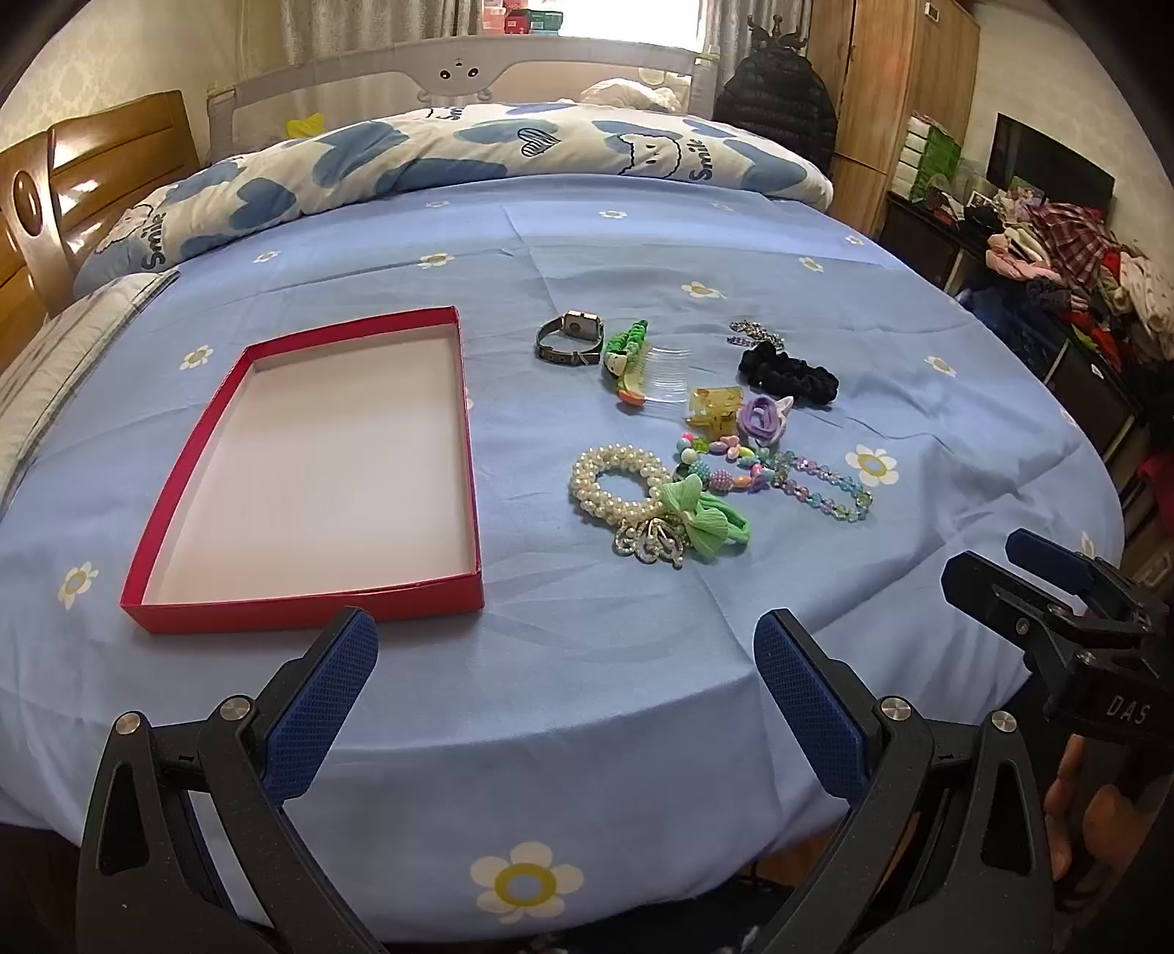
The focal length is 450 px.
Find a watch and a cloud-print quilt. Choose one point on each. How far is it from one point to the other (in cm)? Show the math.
Watch: pixel (580, 326), depth ≈ 38.7 cm
Cloud-print quilt: pixel (238, 197), depth ≈ 59.9 cm
Gap across the image ≈ 81.1 cm
Depth gap = 59.9 − 38.7 = 21.2 cm
Distance = √(gap across the image² + depth gap²) = √(81.1² + 21.2²) = 83.8 cm
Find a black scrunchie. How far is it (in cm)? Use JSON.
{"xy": [768, 369], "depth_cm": 33.7}
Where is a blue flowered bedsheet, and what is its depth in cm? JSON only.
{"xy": [580, 750], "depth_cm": 15.8}
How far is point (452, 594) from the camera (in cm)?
18.7
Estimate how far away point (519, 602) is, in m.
0.207
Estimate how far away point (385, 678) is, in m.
0.174
